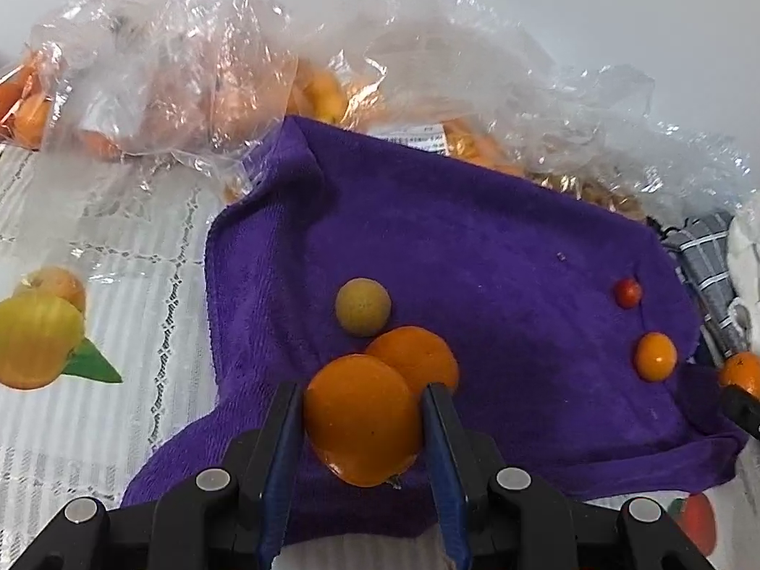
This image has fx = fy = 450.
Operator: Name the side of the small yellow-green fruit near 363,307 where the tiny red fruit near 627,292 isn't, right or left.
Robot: Left.
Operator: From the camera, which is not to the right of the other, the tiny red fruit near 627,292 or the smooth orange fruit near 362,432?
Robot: The smooth orange fruit.
